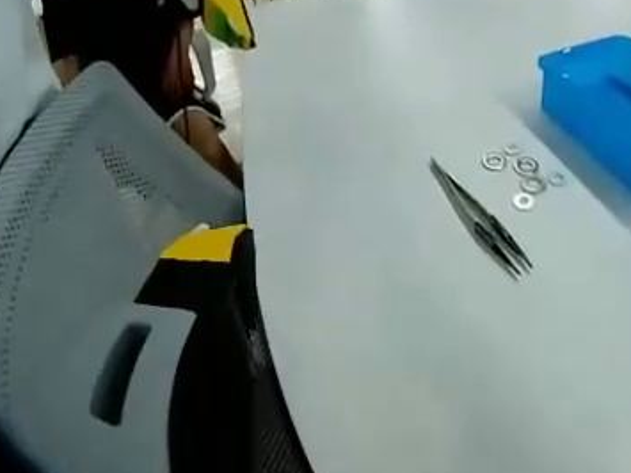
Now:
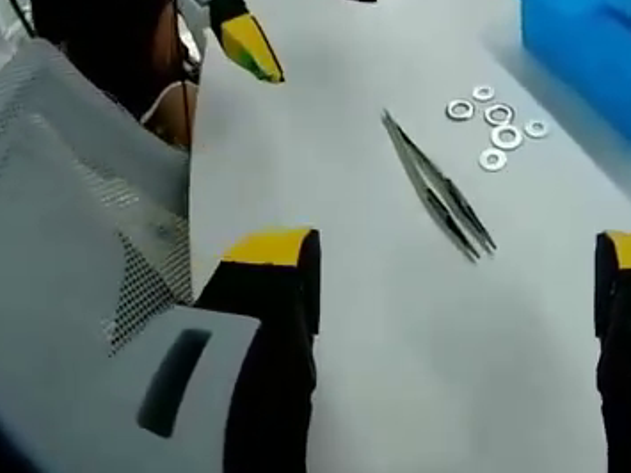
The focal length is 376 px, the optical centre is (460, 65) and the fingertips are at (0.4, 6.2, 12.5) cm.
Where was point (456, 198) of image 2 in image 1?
[498, 230]
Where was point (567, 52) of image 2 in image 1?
[580, 116]
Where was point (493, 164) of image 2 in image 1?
[524, 204]
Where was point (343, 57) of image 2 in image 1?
[384, 111]
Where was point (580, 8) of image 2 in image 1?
[592, 80]
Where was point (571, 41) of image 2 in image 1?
[583, 107]
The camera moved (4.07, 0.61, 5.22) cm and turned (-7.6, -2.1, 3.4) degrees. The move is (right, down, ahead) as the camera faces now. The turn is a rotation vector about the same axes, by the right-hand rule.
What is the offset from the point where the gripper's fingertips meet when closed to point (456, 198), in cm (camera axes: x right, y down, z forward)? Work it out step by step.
Match in image 1: (498, 230)
Lens distortion: small
With the camera's turn undone = (498, 230) rotated by (7.6, 2.1, -3.4) degrees = (518, 171)
Disparity in x = 518 - 456 = 62 px
Pixels from centre = 518 - 460 = 58 px
Depth = (focal length × move right - pixels from centre × move ahead) / disparity = (376 × 4.07 - 58 × 5.22) / 62 = (1530.32 - 302.76) / 62 = 1227.56 / 62 = 19.8 cm
Right of the camera ≈ -0.2 cm
Down from the camera ≈ 7.3 cm
From the fingertips = (right, down, depth) - fingertips = (-0.2, 7.3, 19.8) - (0.4, 6.2, 12.5) = (-0.6, 1.1, 7.3) cm
Between the fingers? no
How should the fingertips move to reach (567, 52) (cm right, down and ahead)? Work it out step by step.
Match in image 1: (580, 116)
Lens distortion: too large to triangulate
Depth by eye ≈ 24.6 cm
Right of the camera ≈ 7.2 cm
Down from the camera ≈ -0.9 cm
From the fingertips = (right, down, depth) - fingertips = (7.2, -0.9, 24.6) - (0.4, 6.2, 12.5) = (6.8, -7.1, 12.1) cm
Between the fingers? no
